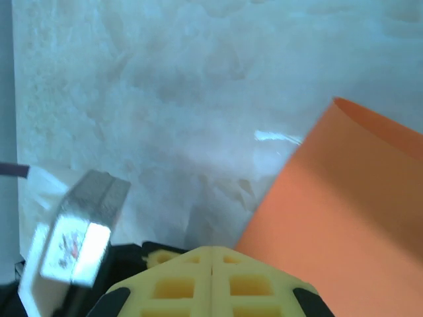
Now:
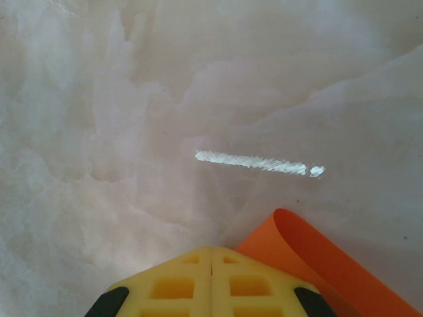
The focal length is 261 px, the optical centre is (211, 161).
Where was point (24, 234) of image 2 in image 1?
[176, 78]
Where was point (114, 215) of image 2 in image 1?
[272, 28]
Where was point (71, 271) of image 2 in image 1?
[221, 92]
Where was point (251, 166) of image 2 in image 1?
out of view
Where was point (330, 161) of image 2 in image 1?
out of view
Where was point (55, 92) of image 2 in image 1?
out of view
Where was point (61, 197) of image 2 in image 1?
[218, 33]
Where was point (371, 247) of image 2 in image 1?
out of view
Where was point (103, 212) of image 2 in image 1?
[260, 30]
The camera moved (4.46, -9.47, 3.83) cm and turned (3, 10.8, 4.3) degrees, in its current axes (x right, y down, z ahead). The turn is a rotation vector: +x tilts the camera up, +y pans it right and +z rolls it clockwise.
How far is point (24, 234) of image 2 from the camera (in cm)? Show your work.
Same point in image 1: (176, 78)
Lens distortion: small
With the camera's turn undone = (176, 78) rotated by (-3, -10.8, -4.3) degrees = (119, 94)
Parallax in y = 94 − 234 = -140 px
Pixels from centre = 94 − 161 = -67 px
Depth = (focal length × move down − pixels from centre × move ahead) / parallax = (261 × (-9.47) − (-67) × 3.83) / (-140) = (-2471.67 − (-256.61)) / (-140) = -2215.06 / (-140) = 15.8 cm
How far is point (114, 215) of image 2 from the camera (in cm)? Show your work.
Same point in image 1: (272, 28)
Lens distortion: small
With the camera's turn undone = (272, 28) rotated by (-3, -10.8, -4.3) degrees = (212, 45)
Parallax in y = 45 − 215 = -170 px
Pixels from centre = 45 − 161 = -116 px
Depth = (focal length × move down − pixels from centre × move ahead) / parallax = (261 × (-9.47) − (-116) × 3.83) / (-170) = (-2471.67 − (-444.28)) / (-170) = -2027.39 / (-170) = 11.9 cm
